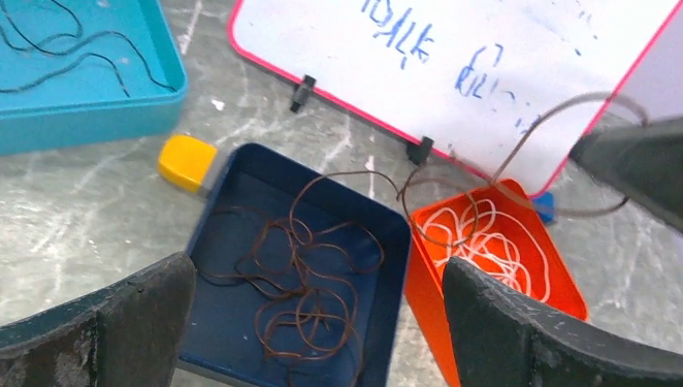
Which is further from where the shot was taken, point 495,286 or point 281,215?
point 281,215

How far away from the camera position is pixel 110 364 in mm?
92

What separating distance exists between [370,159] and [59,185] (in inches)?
12.18

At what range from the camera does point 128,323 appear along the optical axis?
0.099 meters

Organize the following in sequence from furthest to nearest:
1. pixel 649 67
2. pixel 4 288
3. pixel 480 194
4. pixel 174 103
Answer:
pixel 649 67
pixel 480 194
pixel 174 103
pixel 4 288

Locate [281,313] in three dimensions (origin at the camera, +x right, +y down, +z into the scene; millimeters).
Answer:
(-53, 105, 387)

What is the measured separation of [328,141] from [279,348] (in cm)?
22.8

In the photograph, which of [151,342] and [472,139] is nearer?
[151,342]

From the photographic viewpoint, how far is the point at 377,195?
1.635 feet

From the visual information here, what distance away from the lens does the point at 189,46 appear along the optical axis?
46.3cm

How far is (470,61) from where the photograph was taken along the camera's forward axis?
0.487 meters

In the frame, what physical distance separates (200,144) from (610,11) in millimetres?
446

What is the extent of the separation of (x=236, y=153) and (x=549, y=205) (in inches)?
17.24

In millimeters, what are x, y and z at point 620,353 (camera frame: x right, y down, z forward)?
(43, 25, 68)

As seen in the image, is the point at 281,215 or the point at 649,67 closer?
the point at 281,215

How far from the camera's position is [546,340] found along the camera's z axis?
7.8 centimetres

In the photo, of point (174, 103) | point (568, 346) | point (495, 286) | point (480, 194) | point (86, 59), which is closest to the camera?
point (568, 346)

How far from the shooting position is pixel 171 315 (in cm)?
12.6

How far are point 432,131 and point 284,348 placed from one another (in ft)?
0.943

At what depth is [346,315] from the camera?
41.8cm

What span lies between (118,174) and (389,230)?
25.4cm

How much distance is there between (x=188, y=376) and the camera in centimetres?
33.6

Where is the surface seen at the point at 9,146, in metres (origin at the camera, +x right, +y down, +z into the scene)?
(-0.253, -0.036, 0.334)
